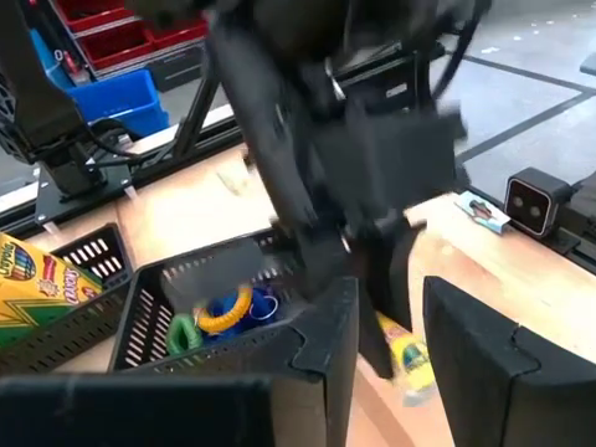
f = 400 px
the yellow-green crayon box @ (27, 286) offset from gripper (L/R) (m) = left by 0.284
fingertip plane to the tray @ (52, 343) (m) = 0.192
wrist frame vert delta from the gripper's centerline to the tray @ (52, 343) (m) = down by 0.157
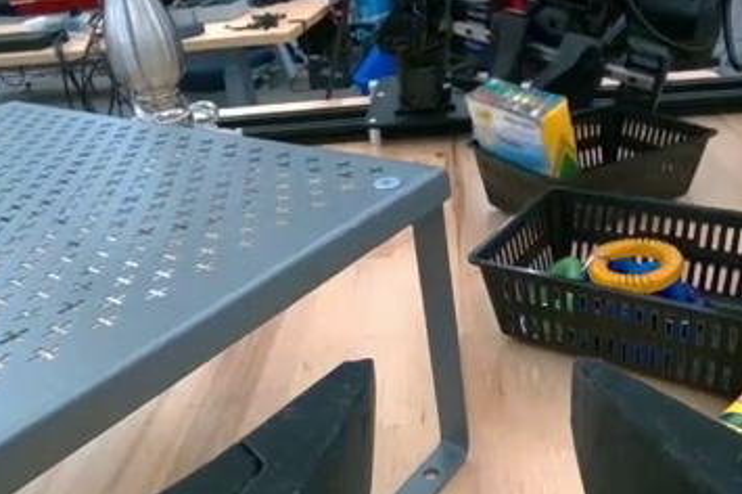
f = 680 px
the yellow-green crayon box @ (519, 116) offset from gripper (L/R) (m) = right by 0.062
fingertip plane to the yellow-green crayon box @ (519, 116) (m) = 0.395
